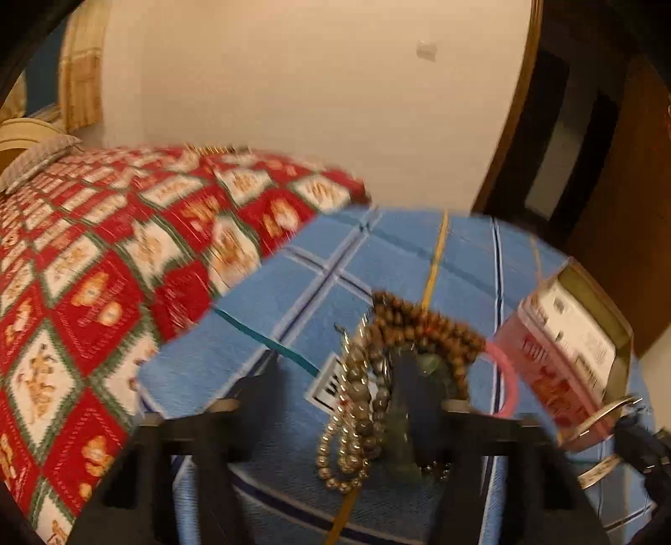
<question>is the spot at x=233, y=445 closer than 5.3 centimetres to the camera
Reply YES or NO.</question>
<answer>NO</answer>
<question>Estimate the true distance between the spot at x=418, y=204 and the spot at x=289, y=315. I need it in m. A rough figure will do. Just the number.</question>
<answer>1.29</answer>
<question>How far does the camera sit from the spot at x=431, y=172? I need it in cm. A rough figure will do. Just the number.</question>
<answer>113</answer>
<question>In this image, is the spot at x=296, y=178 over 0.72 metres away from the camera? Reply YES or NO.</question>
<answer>NO</answer>
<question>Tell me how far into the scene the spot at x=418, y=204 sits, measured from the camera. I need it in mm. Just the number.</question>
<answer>1272</answer>
